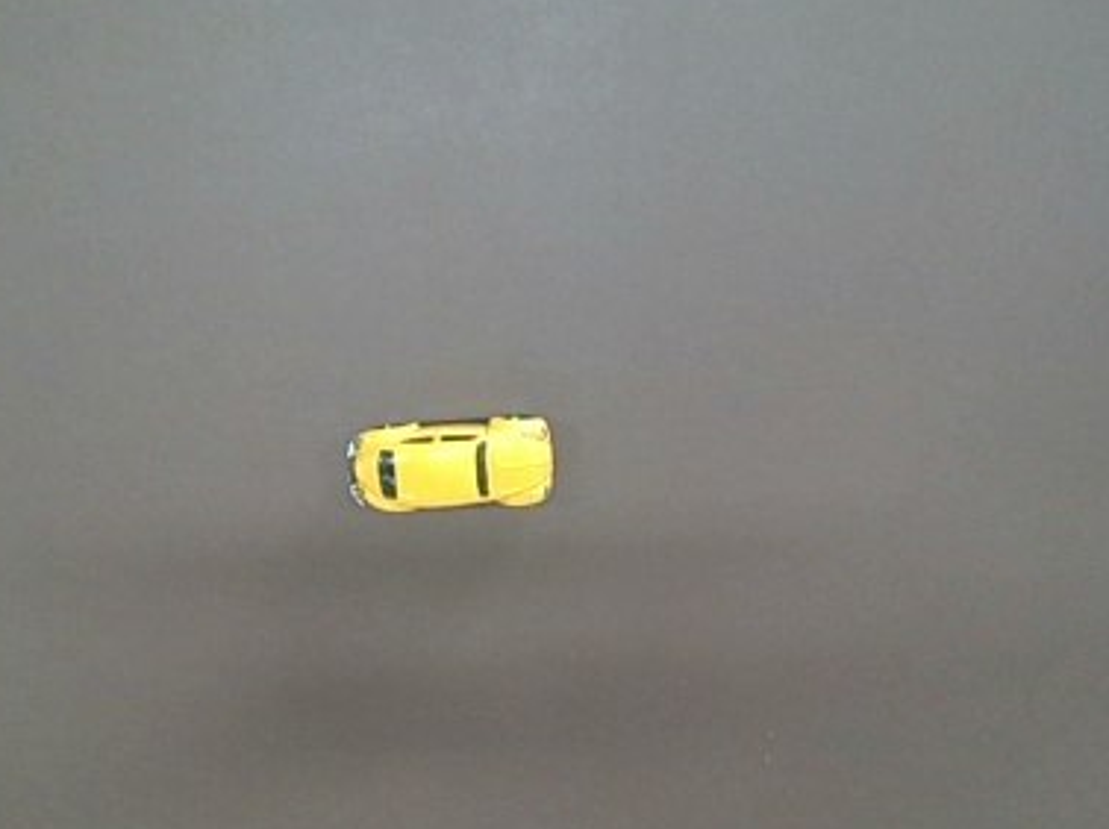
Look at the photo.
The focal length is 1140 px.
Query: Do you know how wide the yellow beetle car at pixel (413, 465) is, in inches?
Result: 1.9 in
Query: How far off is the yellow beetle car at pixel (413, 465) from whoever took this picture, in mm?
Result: 597 mm
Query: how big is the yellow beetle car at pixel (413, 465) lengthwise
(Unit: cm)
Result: 10.6 cm
